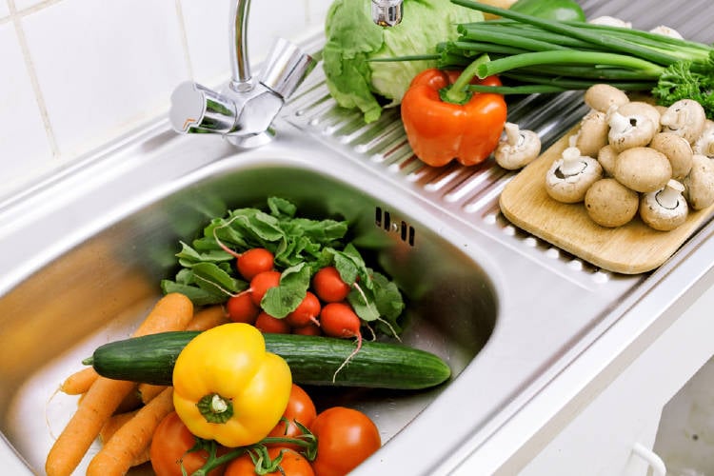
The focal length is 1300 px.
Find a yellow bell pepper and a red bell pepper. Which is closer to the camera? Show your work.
Yellow bell pepper: at (230, 386), depth ≈ 93.0 cm
Red bell pepper: at (452, 117), depth ≈ 111.0 cm
Depths: 93.0 < 111.0
Answer: yellow bell pepper
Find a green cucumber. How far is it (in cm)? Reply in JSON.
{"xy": [297, 356], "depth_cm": 102.6}
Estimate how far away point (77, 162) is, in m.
1.146
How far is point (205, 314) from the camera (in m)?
1.131
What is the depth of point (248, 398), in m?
0.937
